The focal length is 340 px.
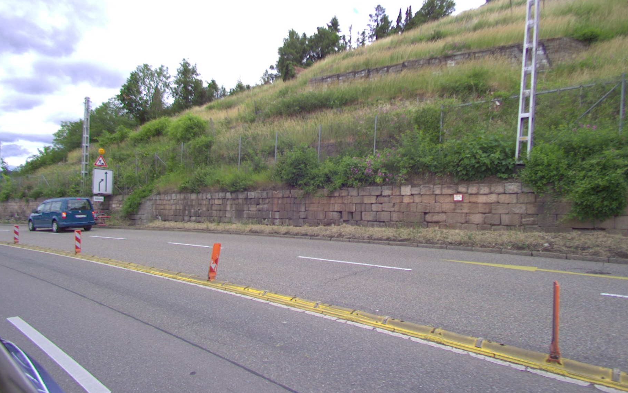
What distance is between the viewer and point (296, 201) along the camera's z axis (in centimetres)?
1383

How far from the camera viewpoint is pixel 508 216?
948 centimetres

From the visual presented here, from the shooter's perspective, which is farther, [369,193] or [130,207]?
[130,207]

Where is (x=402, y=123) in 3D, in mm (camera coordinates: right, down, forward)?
(3501, -2799, 13737)

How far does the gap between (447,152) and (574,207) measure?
3.75 m

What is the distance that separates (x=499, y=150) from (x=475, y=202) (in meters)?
1.63

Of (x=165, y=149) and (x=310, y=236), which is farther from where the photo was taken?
(x=165, y=149)

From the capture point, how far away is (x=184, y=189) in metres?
18.1

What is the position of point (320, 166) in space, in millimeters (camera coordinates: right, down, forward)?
(235, -1167, 14043)

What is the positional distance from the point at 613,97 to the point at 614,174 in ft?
18.4

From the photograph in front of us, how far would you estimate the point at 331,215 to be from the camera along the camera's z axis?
42.3 ft

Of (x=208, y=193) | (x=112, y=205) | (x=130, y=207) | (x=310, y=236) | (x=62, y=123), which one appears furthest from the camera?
(x=62, y=123)

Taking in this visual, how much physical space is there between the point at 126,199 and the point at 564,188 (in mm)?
21758

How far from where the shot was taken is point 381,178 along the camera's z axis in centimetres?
1161

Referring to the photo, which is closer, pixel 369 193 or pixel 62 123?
pixel 369 193

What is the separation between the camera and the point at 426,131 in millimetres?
12306

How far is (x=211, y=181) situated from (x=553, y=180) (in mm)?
14214

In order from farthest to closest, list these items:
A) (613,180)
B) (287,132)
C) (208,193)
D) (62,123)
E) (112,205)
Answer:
1. (62,123)
2. (112,205)
3. (287,132)
4. (208,193)
5. (613,180)

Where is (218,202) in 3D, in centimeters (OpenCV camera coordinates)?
(-465, 26, 1660)

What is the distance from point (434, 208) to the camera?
10.7m

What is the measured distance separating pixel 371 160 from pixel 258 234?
554 centimetres

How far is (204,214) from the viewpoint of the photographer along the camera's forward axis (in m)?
17.2

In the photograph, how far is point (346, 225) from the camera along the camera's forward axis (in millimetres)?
12576
